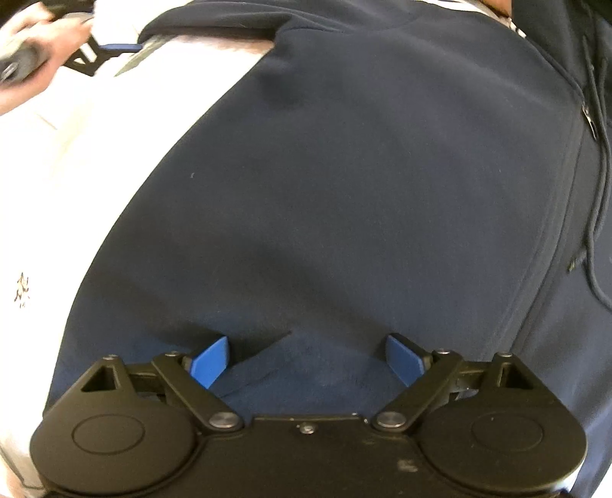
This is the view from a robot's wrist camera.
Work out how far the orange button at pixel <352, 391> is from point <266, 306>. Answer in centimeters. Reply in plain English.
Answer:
I can't answer that: there isn't an orange button in the photo.
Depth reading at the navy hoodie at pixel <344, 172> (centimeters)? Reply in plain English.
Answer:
I'd say 15.3 cm.
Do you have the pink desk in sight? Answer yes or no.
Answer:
no
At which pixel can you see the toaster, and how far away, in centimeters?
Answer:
There isn't a toaster in this view.
